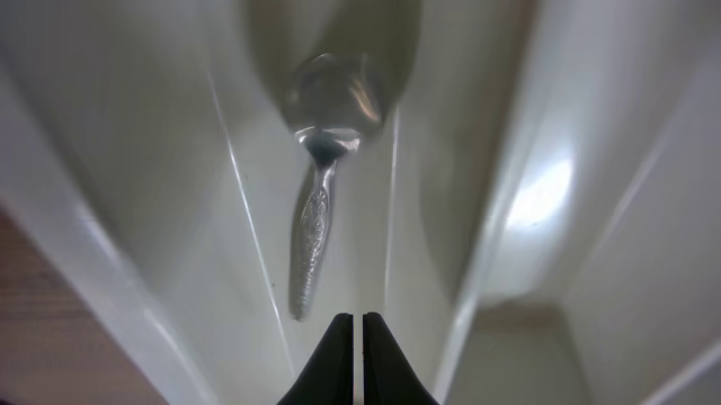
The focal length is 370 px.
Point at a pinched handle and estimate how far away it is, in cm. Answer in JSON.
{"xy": [313, 225], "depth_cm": 13.5}
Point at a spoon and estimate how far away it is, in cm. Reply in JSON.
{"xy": [334, 102], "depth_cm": 10.4}
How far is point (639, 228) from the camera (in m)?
0.121
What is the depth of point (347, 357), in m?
0.073
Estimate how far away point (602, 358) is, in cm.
14.5
